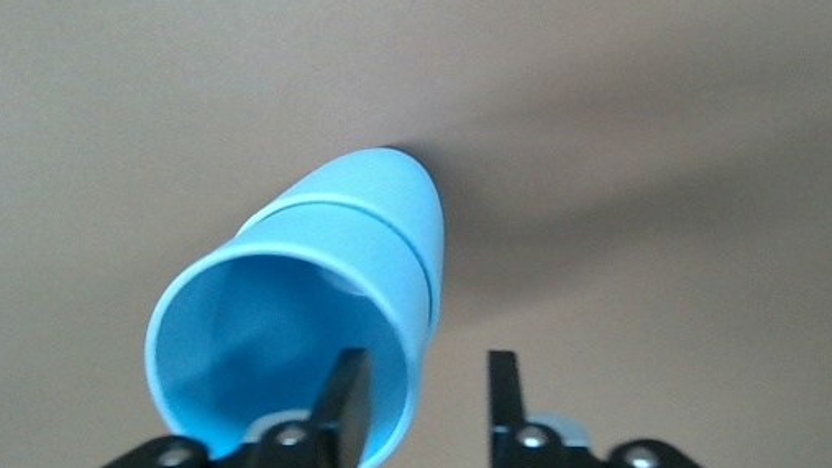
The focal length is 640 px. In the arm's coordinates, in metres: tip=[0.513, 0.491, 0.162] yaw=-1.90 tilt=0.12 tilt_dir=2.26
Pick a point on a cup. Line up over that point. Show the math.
Cup: at (219, 352)
Going straight down, the gripper lands at: (436, 364)
Error right in the picture ≈ -0.070 m
Error up in the picture ≈ -0.007 m
Picture right, in the arm's axes = (cos(yaw), sin(yaw)) = (cos(-1.90), sin(-1.90)) = (-0.323, -0.946)
Picture up, in the arm's axes = (-sin(yaw), cos(yaw)) = (0.946, -0.323)
Move = error right * picture right + error up * picture up = -0.070 * (-0.323, -0.946) + (-0.007) * (0.946, -0.323) = (0.016, 0.068) m
New position = tip + move = (0.513, 0.491) + (0.016, 0.068) = (0.529, 0.559) m
Distance to move = sqrt(0.016^2 + 0.068^2) = 0.070 m
Lined up before moving (within 0.02 m)? 0.070 >= 0.02, so no
